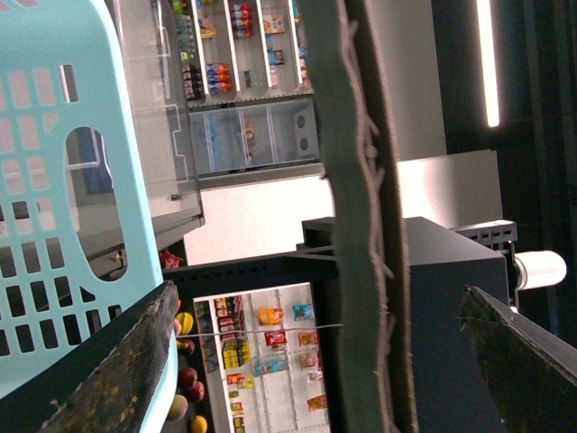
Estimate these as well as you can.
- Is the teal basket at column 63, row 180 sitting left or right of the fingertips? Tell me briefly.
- Looks like left.
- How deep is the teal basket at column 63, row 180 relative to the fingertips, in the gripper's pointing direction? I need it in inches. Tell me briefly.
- Roughly 5.7 inches ahead of the tips.
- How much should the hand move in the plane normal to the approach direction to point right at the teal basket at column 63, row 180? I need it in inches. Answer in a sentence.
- Shift 6.3 inches to the left and 1.1 inches down.
